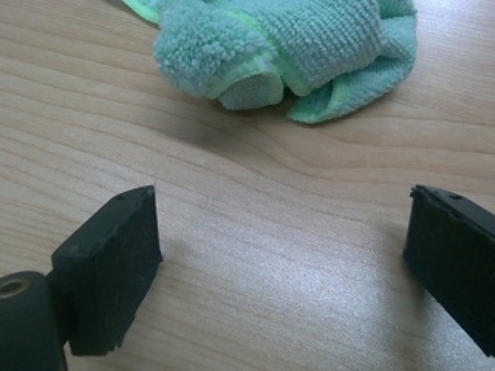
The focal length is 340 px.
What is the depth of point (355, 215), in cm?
10.9
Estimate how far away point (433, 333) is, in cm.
9.1
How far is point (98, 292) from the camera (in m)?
0.06
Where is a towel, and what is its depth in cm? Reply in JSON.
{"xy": [243, 50], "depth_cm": 9.7}
